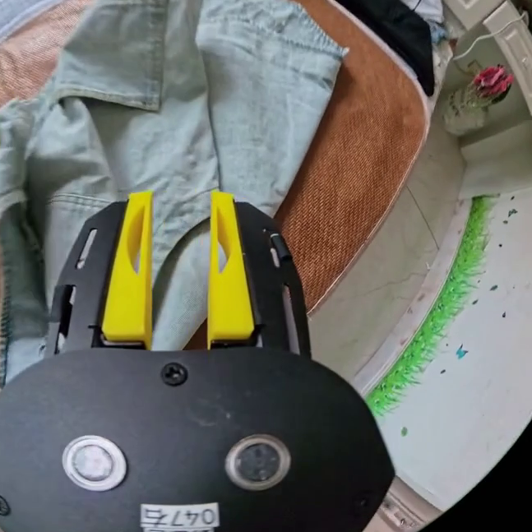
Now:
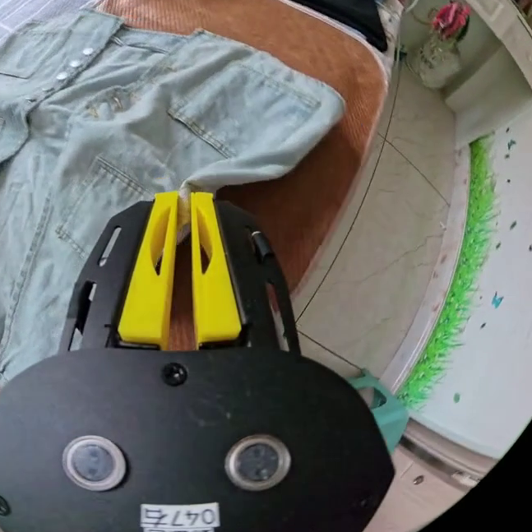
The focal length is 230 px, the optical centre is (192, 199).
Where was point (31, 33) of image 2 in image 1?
out of view
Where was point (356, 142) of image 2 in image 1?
[390, 182]
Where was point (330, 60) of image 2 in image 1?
[384, 92]
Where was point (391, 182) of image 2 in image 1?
[393, 213]
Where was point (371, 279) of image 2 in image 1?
[352, 300]
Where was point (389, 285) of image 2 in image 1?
[366, 310]
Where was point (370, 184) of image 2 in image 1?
hidden
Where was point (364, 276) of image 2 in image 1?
[347, 296]
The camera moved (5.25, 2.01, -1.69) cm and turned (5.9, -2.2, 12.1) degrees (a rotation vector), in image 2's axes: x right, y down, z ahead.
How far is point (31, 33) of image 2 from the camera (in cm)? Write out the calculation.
Same point in image 1: out of view, so can't triangulate
Estimated depth ≈ 34.2 cm
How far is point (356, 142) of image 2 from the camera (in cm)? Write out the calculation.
Same point in image 1: (390, 182)
Lens distortion: too large to triangulate
Estimated depth ≈ 25.4 cm
